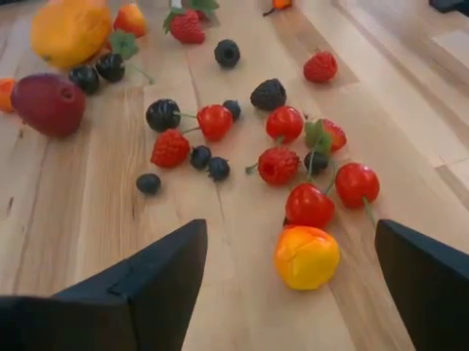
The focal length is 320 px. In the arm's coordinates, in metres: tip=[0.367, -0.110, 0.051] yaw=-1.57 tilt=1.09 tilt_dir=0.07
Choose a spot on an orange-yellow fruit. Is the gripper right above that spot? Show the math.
Orange-yellow fruit: pixel (307, 255)
Where the gripper would land: (303, 285)
Offset right in the picture ≈ 0.003 m
Offset up in the picture ≈ 0.010 m
Picture right, in the arm's axes = (cos(yaw), sin(yaw)) = (cos(-1.57), sin(-1.57)) = (0.001, -1.000)
Picture up, in the arm's axes = (-sin(yaw), cos(yaw)) = (1.000, 0.001)
Move = offset right * picture right + offset up * picture up = 0.003 * (0.001, -1.000) + 0.010 * (1.000, 0.001) = (0.010, -0.003) m
Target = tip + move = (0.367, -0.110) + (0.010, -0.003) = (0.377, -0.113) m
Distance to move = sqrt(0.010^2 + (-0.003)^2) = 0.010 m
Lined up (within 0.02 m)? 0.010 < 0.02, so yes
